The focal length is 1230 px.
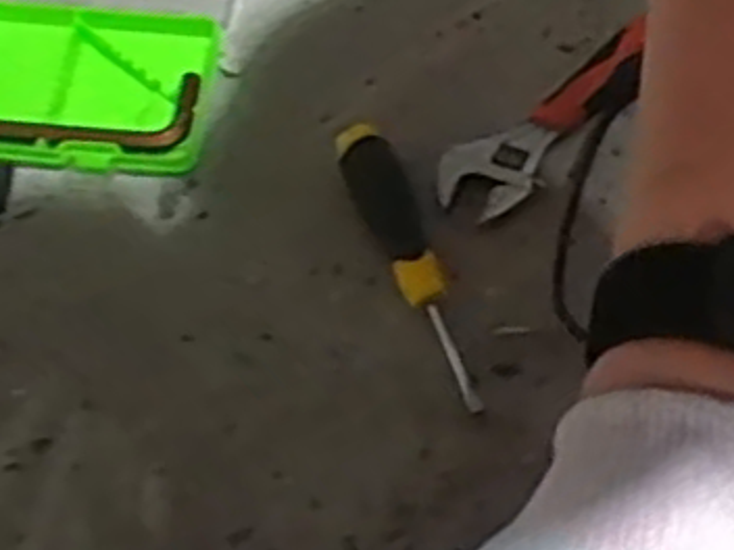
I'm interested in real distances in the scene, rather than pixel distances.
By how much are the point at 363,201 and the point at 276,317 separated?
75mm

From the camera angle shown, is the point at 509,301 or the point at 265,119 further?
the point at 265,119

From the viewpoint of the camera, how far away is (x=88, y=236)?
2.061 feet

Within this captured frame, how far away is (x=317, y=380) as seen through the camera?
59.1 cm

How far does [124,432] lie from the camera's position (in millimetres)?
582

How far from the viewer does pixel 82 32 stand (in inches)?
27.13

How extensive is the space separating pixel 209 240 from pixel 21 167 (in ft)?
0.357

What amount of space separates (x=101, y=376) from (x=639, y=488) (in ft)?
1.343

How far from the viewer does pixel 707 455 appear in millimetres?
227

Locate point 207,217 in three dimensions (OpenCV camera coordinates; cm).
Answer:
(-8.1, -2.9, 63.3)

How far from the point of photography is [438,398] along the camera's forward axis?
576 mm

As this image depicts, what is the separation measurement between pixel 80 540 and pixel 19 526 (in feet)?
0.096

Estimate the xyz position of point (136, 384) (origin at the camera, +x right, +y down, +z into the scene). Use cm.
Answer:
(-11.0, 5.2, 59.3)

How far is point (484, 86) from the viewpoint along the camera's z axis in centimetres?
65.8

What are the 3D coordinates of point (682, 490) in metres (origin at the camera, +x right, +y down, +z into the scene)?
(0.058, 0.040, 0.223)

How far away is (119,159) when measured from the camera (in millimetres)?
642

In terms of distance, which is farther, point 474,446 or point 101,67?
point 101,67

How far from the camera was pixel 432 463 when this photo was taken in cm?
56.0

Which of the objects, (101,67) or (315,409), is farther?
(101,67)

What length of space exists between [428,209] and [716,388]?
1.275 feet

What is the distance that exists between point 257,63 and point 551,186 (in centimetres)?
17.7
